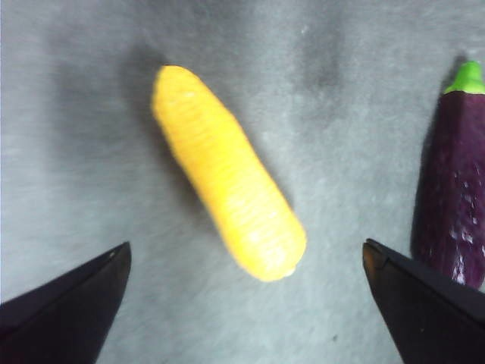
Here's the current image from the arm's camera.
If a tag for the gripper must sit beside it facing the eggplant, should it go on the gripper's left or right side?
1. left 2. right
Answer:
2
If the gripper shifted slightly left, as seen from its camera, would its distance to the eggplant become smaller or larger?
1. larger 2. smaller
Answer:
1
